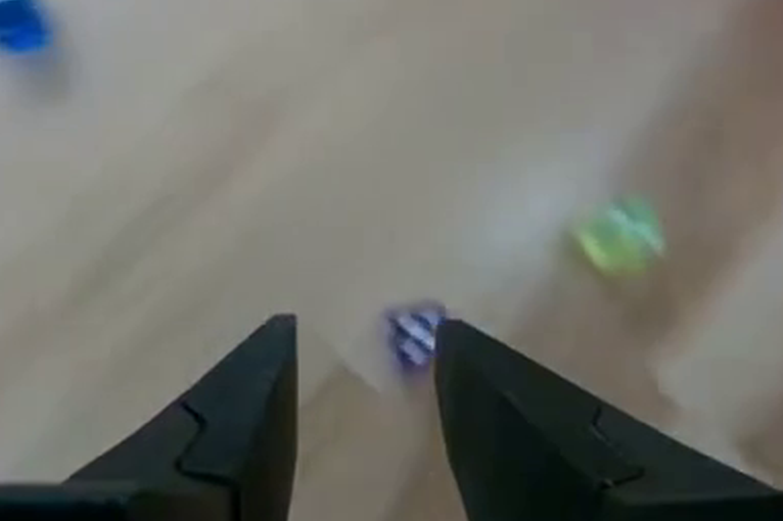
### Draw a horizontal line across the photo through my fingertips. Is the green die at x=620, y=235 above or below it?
The green die at x=620, y=235 appears above the fingertips in the photo.

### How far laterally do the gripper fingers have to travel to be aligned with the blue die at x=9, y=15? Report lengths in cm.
Around 8.6 cm to the left.

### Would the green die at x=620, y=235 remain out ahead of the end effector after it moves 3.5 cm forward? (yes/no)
Yes.

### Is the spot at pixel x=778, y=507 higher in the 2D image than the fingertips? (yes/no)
No.

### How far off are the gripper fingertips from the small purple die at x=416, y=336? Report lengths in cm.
The fingertips are 5.8 cm from the small purple die at x=416, y=336.

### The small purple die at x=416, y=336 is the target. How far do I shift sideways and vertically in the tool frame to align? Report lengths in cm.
To line the gripper up with the small purple die at x=416, y=336 in its own frame, it should move 1.8 cm to the right and 2.3 cm down.

